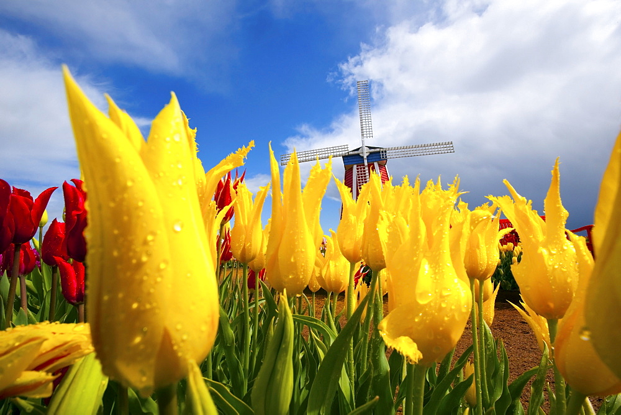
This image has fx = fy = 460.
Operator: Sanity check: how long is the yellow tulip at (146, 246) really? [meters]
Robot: 0.097 m.
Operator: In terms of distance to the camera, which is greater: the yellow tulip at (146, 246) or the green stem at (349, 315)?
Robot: The green stem.
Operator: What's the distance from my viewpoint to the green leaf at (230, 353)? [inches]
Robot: 13.2 in.
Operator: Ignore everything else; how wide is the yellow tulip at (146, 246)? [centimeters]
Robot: 3.7 cm.
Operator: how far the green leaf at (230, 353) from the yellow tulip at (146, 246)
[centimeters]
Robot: 22.5 cm.
